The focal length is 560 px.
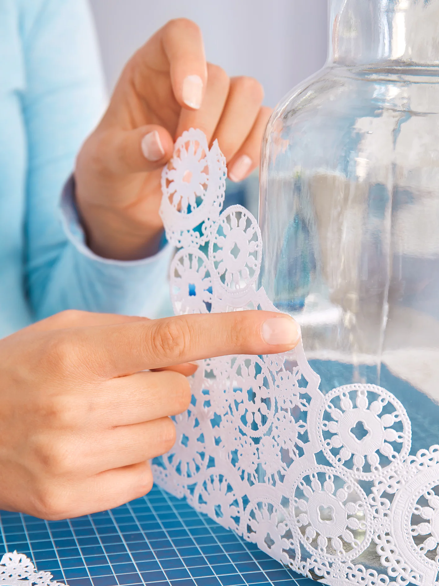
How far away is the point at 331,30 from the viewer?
0.31m

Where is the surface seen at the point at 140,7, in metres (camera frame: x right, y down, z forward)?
(-0.17, -0.63, 1.22)

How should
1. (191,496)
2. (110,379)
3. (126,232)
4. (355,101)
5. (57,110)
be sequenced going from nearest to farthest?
(355,101) < (110,379) < (191,496) < (126,232) < (57,110)

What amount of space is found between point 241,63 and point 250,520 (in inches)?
41.5

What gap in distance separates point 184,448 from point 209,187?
0.18 metres

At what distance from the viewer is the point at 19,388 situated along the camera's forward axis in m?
0.33

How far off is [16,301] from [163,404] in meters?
0.52

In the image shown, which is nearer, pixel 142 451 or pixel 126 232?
pixel 142 451

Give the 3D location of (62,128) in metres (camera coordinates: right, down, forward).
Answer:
(-0.22, -0.23, 0.79)

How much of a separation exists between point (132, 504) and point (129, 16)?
3.71 ft

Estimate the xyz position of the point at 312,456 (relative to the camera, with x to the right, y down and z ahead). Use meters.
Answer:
(0.05, 0.08, 0.28)

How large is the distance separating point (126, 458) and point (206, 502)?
0.23 feet

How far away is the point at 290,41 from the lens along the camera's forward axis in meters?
1.05

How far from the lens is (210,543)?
0.34 meters

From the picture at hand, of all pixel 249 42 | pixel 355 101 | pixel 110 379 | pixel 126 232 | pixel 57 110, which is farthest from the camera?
pixel 249 42

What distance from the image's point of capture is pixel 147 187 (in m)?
0.52

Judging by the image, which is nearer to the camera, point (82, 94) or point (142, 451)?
point (142, 451)

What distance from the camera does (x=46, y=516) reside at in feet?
1.08

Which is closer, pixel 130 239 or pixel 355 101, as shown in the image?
pixel 355 101

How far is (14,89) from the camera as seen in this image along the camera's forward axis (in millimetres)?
780

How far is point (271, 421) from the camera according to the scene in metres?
0.30

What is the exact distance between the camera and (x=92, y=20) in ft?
3.66

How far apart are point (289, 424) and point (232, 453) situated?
11 centimetres
